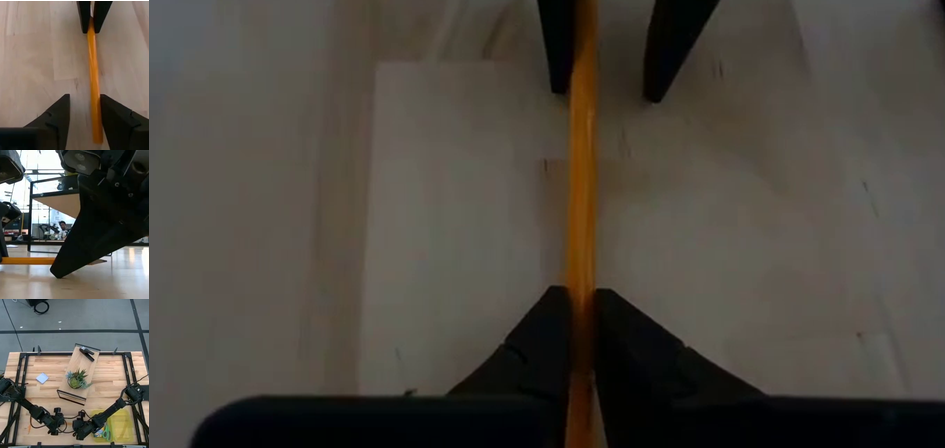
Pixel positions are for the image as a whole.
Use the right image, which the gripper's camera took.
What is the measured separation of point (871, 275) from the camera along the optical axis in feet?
0.413

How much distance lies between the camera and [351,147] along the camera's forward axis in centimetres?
12.4

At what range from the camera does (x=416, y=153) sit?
0.412ft

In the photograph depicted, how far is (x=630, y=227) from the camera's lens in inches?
4.88

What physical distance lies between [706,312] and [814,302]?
3.1cm

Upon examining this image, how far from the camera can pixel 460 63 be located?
13.7 centimetres

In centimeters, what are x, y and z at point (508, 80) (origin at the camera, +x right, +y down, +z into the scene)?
(-1.2, -4.3, 13.6)

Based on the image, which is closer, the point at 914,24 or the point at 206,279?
the point at 206,279

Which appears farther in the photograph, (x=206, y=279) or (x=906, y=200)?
(x=906, y=200)

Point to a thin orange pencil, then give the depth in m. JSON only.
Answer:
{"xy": [580, 190], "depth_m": 0.118}

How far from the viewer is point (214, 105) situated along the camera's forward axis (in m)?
0.125

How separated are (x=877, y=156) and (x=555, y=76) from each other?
102mm

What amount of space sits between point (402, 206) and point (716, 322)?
0.289 feet

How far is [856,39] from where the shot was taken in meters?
0.155

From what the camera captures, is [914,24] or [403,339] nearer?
[403,339]

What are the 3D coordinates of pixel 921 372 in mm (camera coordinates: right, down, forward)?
(99, 39, 118)

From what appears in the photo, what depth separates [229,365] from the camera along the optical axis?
0.103 meters

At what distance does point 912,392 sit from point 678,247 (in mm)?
71
